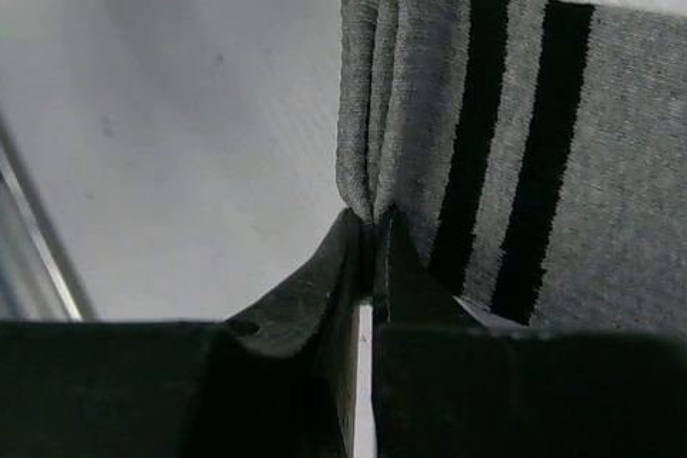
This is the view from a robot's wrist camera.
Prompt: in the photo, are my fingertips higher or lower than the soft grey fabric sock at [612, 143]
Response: Lower.

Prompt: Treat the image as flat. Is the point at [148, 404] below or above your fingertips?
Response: Below.

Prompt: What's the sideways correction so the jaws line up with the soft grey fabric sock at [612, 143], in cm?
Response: Right by 5.5 centimeters.

